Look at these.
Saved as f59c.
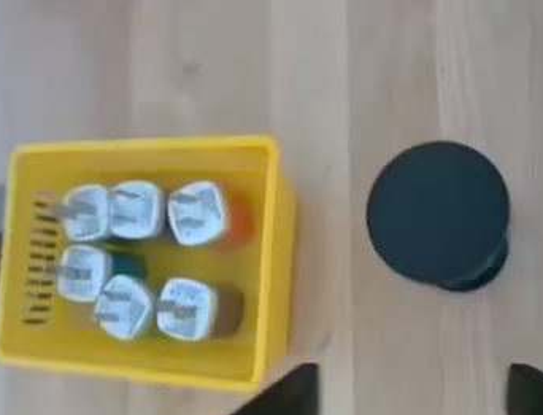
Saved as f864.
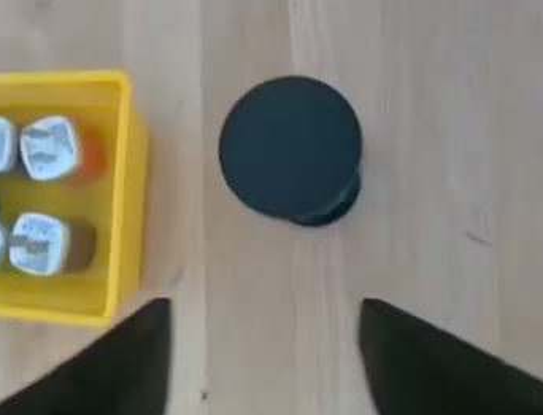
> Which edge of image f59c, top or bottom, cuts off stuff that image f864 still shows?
bottom
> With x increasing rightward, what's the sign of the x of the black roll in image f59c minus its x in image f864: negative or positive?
positive
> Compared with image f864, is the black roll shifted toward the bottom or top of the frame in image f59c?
bottom
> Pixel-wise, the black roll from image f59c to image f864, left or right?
left
